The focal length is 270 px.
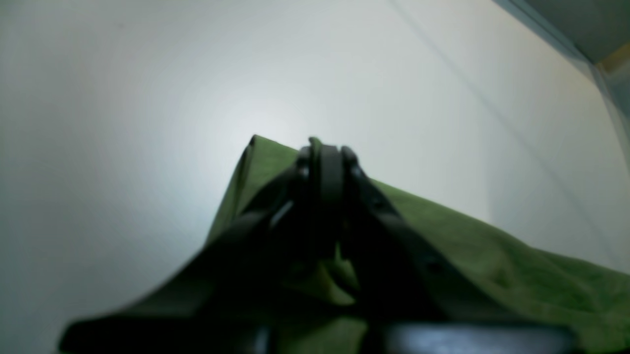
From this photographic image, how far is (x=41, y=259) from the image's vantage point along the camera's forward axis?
0.374 ft

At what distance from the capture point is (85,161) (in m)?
0.138

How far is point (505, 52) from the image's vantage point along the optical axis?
1.488 feet

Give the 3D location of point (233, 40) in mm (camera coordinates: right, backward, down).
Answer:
(-71, -218, -114)

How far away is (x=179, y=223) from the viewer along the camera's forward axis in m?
0.142

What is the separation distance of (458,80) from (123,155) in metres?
0.363

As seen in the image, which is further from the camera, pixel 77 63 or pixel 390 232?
pixel 77 63

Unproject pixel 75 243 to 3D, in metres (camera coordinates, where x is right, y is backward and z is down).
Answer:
(-0.113, -0.121, 0.029)

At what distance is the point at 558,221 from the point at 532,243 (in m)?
0.069

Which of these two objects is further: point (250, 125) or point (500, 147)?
point (500, 147)

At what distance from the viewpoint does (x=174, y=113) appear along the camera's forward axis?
169mm

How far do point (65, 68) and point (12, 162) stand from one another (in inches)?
2.55

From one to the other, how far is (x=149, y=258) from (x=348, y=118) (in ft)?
0.568

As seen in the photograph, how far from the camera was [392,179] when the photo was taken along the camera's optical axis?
0.218 m

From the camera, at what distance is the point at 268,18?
0.816 ft

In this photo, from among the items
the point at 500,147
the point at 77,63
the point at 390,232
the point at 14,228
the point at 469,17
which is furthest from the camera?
the point at 469,17

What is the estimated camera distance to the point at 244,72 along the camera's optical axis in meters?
0.208

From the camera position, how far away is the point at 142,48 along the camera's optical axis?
0.182m

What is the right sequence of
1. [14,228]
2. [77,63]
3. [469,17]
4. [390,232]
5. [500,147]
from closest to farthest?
[390,232] → [14,228] → [77,63] → [500,147] → [469,17]

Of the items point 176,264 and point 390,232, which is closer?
point 390,232

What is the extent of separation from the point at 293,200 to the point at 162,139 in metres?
0.112

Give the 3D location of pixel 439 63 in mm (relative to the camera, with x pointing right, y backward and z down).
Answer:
(152, -341, -149)

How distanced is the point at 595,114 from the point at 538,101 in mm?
200
